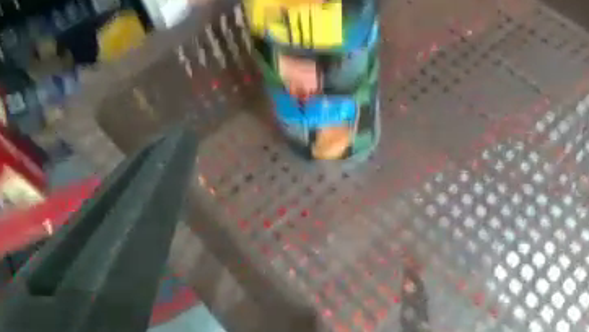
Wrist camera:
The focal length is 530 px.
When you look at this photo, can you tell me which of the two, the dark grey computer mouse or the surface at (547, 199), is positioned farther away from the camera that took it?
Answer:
No dark grey computer mouse in view, so I can't say.
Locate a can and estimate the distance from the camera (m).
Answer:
(300, 15), 0.233 m
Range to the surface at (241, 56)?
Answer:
roughly 0.353 m
